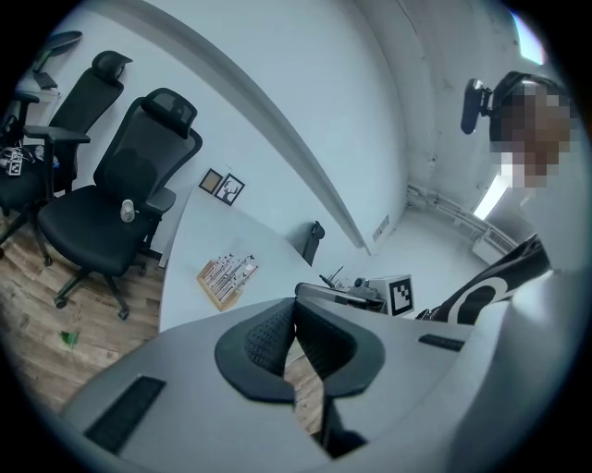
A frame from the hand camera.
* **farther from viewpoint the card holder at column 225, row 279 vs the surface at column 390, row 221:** the surface at column 390, row 221
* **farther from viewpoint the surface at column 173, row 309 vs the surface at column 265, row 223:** the surface at column 265, row 223
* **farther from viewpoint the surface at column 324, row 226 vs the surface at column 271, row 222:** the surface at column 324, row 226
